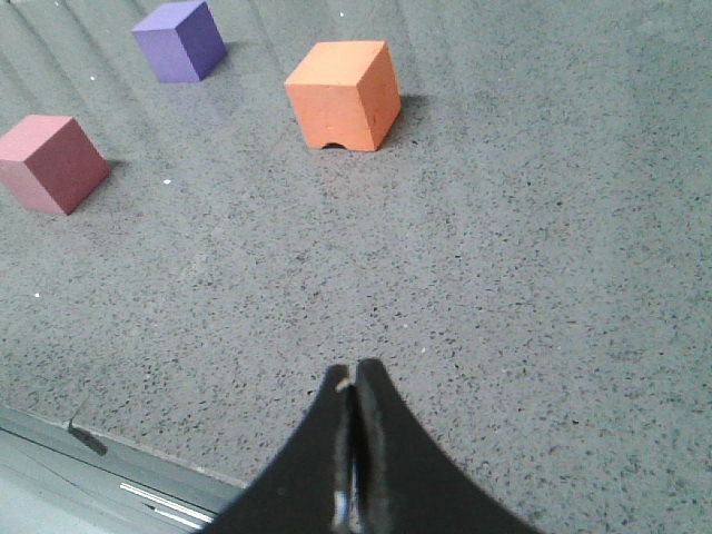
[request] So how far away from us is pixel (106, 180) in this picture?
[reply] I'd say 19.6 in.
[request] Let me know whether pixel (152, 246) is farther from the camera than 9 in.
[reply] Yes
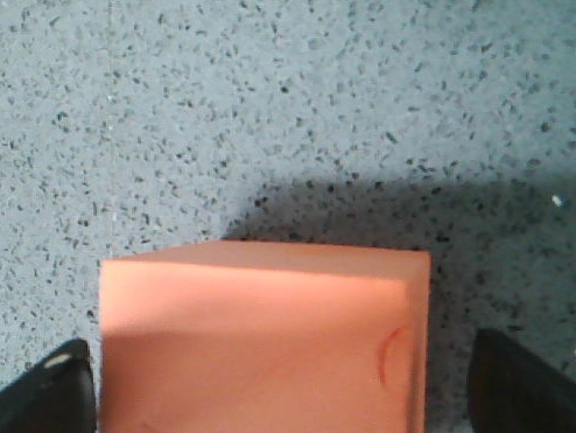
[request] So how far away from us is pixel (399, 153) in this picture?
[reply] I'd say 6.2 in.
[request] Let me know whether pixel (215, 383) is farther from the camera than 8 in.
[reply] No
